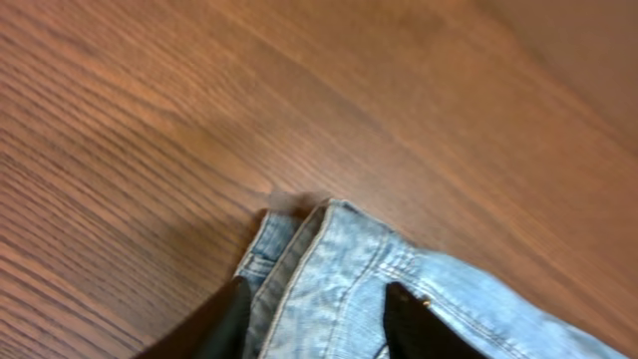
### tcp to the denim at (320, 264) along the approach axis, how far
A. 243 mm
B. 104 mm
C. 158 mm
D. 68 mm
B

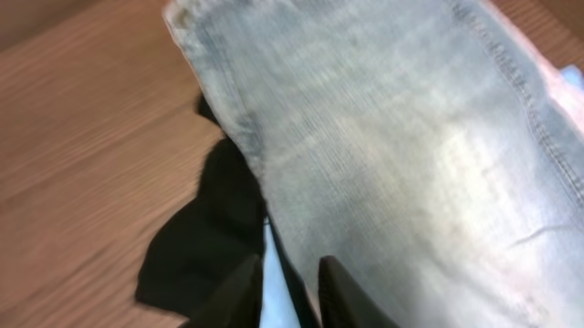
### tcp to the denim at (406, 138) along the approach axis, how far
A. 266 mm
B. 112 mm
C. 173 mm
B

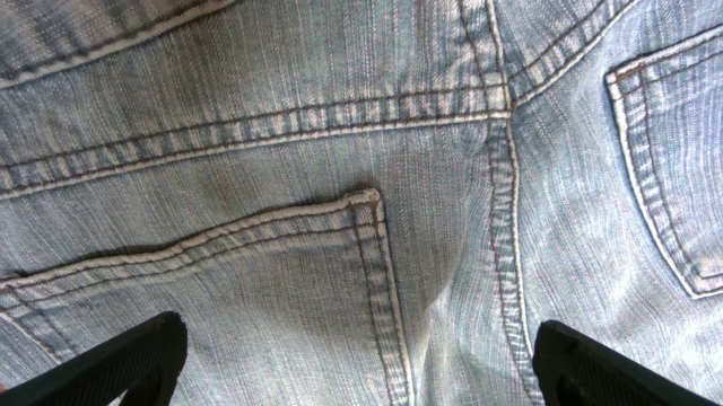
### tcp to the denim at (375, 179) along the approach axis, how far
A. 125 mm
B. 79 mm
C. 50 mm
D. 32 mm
C

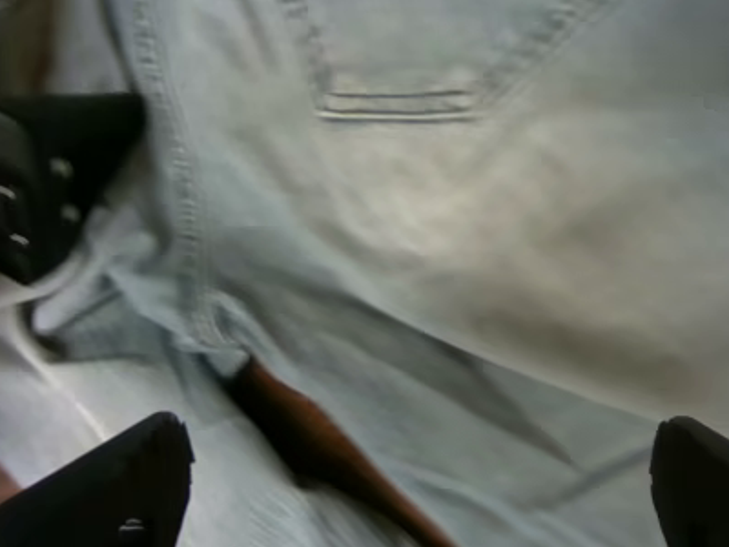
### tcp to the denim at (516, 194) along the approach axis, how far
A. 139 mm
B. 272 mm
A

